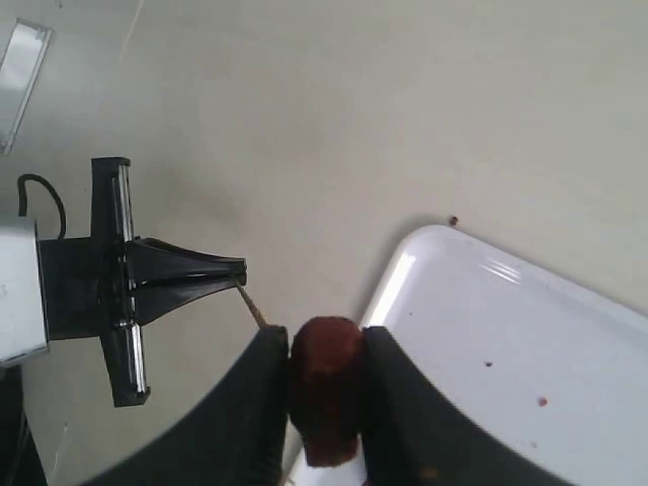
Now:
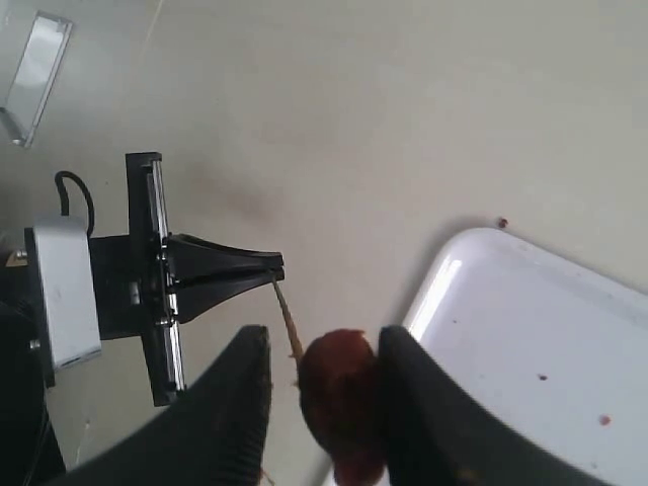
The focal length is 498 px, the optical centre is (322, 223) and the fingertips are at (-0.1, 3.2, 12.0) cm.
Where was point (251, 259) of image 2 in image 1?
[215, 264]
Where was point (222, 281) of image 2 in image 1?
[184, 285]
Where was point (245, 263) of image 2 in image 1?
[209, 268]
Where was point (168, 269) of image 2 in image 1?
[127, 272]
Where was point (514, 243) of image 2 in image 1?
[463, 239]
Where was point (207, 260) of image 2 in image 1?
[169, 264]
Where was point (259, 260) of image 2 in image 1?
[223, 265]
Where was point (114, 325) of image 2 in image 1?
[69, 325]
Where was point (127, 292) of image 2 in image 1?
[84, 293]
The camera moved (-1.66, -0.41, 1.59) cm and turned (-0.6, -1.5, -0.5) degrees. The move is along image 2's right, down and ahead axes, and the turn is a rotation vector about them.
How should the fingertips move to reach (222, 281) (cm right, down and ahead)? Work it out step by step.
In image 1: (184, 285)
Lens distortion: small
With the camera's turn undone = (184, 285) rotated by (0.6, 1.5, 0.5) degrees = (198, 278)
Shift in x = 198 - 222 = -24 px
Pixels from centre = 198 - 322 = -124 px
Depth = (focal length * move right - pixels from centre * move ahead) / shift = (498 * (-1.66) - (-124) * 1.59) / (-24) = (-826.68 - (-197.16)) / (-24) = -629.52 / (-24) = 26.2 cm
Right of the camera = (x - centre x) * depth / focal length = (222 - 322) * 26.2 / 498 = -5.3 cm
Down from the camera = (y - centre y) * depth / focal length = (281 - 223) * 26.2 / 498 = 3.1 cm
From the fingertips = (right, down, depth) - fingertips = (-5.3, 3.1, 26.2) - (-0.1, 3.2, 12.0) = (-5.2, -0.1, 14.2) cm
If I closed now, would that point be between the fingertips? no
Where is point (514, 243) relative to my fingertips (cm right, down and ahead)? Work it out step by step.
In image 1: (463, 239)
Lens distortion: small
With the camera's turn undone = (463, 239) rotated by (0.6, 1.5, 0.5) degrees = (477, 235)
Shift in x = 477 - 514 = -37 px
Pixels from centre = 477 - 322 = 155 px
Depth = (focal length * move right - pixels from centre * move ahead) / shift = (498 * (-1.66) - 155 * 1.59) / (-37) = (-826.68 - 246.45) / (-37) = -1073.13 / (-37) = 29.0 cm
Right of the camera = (x - centre x) * depth / focal length = (514 - 322) * 29.0 / 498 = 11.2 cm
Down from the camera = (y - centre y) * depth / focal length = (243 - 223) * 29.0 / 498 = 1.2 cm
From the fingertips = (right, down, depth) - fingertips = (11.2, 1.2, 29.0) - (-0.1, 3.2, 12.0) = (11.3, -2.0, 17.0) cm
If I closed now, would that point be between the fingertips? no
